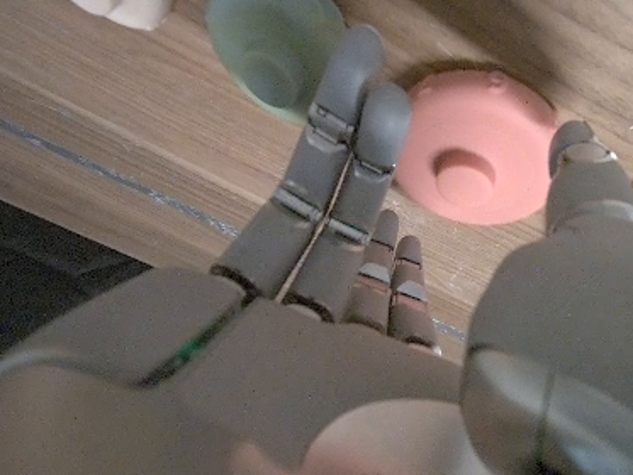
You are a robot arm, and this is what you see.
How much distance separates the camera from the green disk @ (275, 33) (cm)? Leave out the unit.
14.9
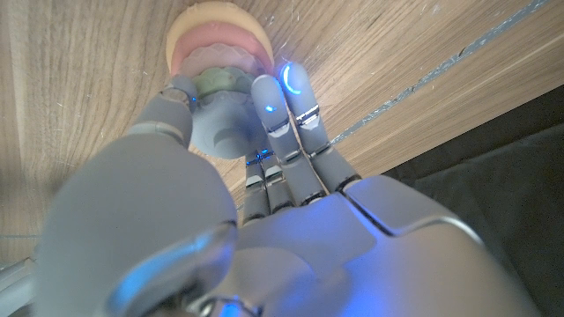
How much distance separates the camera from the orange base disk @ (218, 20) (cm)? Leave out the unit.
14.0
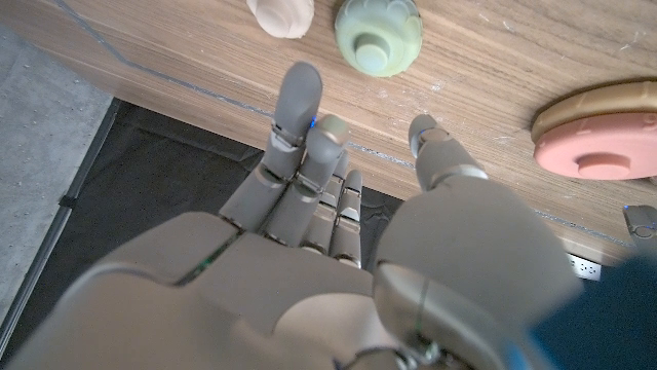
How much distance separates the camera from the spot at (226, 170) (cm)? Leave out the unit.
60.7
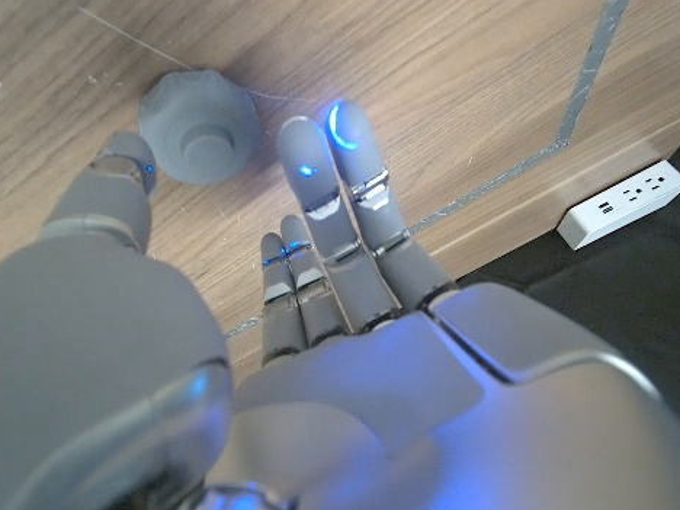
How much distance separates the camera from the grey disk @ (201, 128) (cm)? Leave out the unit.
15.4
